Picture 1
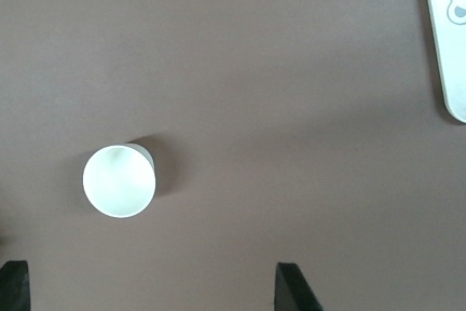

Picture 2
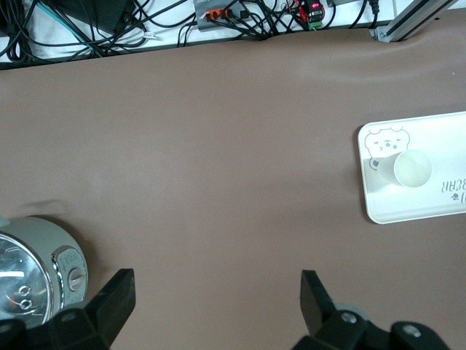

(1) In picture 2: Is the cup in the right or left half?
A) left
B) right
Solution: B
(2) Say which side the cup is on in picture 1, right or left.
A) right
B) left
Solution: B
